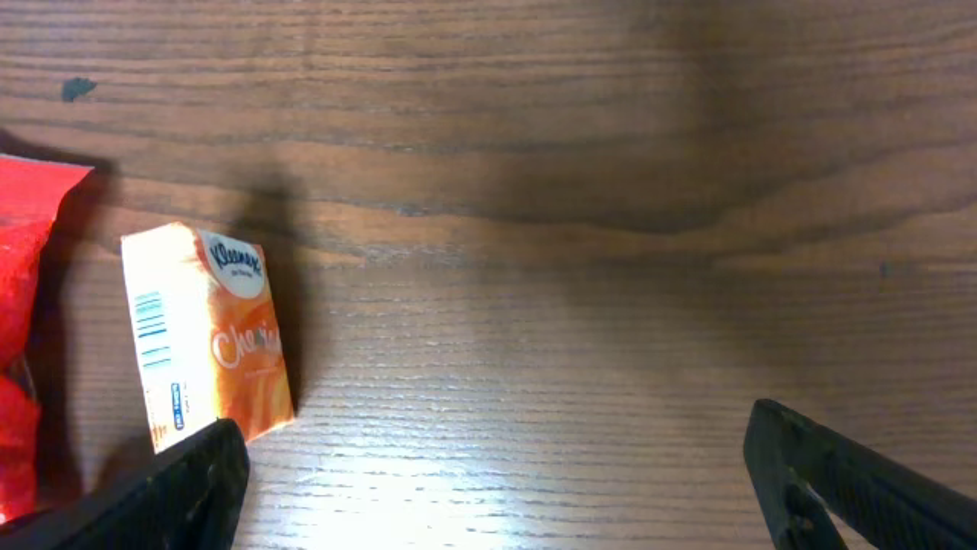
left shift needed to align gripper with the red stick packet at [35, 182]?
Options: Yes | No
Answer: Yes
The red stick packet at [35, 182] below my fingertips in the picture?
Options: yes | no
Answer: no
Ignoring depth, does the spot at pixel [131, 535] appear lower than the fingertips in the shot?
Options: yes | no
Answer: yes
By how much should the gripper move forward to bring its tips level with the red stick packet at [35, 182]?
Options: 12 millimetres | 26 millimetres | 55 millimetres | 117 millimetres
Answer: 117 millimetres
